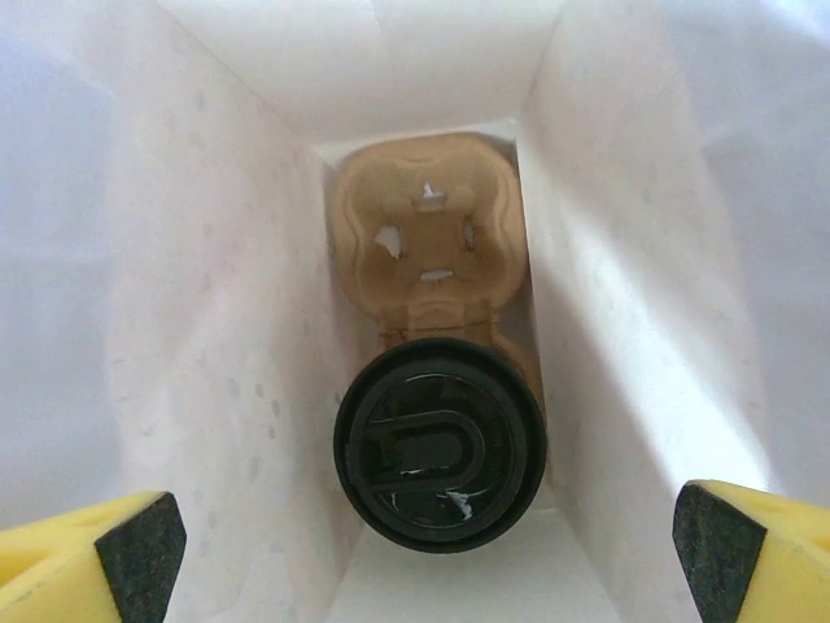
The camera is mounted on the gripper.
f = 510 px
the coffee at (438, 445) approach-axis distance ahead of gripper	9.4 cm
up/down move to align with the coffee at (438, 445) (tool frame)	6.2 cm down
